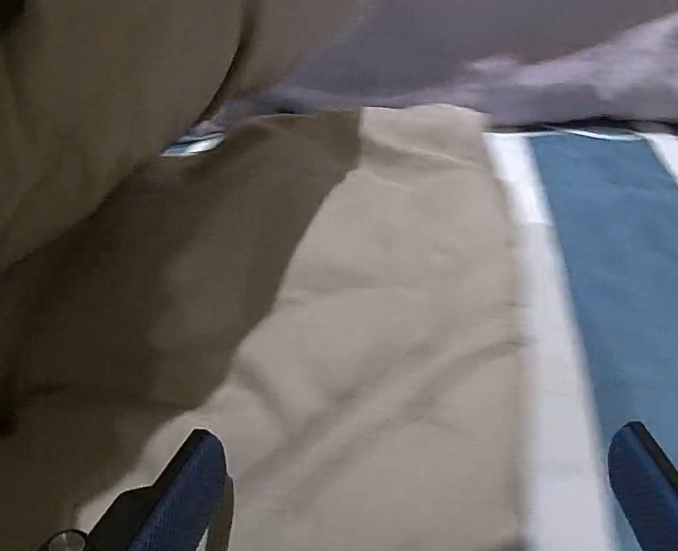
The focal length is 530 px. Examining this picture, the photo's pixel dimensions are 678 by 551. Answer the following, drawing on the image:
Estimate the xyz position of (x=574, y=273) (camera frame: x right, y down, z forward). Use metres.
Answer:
(0.122, -0.002, 0.256)

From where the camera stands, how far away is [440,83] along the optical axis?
15.22 inches

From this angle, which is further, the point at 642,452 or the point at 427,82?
the point at 427,82

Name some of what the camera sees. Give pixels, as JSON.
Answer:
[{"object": "jacket", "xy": [369, 350]}]

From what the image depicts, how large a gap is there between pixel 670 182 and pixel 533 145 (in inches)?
4.26

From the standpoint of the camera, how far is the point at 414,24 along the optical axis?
14.16 inches

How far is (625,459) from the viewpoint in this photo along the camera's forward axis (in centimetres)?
9.5

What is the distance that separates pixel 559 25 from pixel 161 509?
397mm

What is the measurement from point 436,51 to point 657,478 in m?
0.357

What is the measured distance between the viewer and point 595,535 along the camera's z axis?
15.1 cm

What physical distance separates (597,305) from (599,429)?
74mm

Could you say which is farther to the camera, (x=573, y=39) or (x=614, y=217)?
(x=573, y=39)

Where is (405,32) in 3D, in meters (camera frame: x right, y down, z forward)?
(0.045, -0.182, 0.364)

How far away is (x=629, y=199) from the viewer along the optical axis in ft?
0.987

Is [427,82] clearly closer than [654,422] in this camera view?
No

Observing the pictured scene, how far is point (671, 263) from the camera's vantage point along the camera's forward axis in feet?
0.810

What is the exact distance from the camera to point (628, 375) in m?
0.200

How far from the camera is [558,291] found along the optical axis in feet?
0.815
